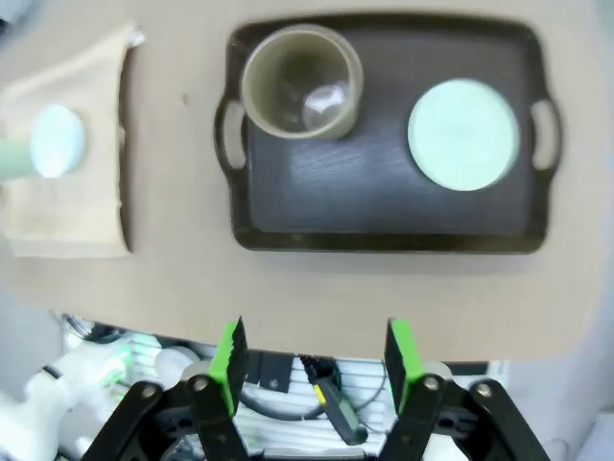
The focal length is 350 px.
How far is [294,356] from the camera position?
2.059 ft

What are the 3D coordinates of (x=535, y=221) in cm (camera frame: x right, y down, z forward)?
(28.0, -1.9, 36.5)

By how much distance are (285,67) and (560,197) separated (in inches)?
14.43

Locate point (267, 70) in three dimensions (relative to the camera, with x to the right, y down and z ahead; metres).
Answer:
(-0.034, -0.138, 0.266)

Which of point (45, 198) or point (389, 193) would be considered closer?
point (389, 193)

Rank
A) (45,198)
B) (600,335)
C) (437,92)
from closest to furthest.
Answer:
(437,92) < (45,198) < (600,335)

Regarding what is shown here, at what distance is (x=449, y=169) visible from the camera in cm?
33.3

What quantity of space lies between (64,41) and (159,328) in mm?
547

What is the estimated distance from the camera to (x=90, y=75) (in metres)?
0.434

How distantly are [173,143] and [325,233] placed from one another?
24.4cm

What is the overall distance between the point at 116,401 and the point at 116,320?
34.0 cm

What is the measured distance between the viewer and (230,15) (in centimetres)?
39.3

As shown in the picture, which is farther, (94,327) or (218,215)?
(94,327)

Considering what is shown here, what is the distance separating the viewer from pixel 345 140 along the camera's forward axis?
400 millimetres

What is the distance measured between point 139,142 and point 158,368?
46.2 centimetres

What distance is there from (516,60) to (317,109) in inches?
10.35

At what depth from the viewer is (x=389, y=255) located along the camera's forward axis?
1.384 ft

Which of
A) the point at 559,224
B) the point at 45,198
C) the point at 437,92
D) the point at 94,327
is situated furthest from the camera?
the point at 94,327

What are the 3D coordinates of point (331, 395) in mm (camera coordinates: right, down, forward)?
(43, 291, 597)

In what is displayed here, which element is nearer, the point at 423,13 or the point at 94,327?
the point at 423,13

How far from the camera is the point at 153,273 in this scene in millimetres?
499

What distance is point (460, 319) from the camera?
42.0cm

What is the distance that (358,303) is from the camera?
44.3 centimetres
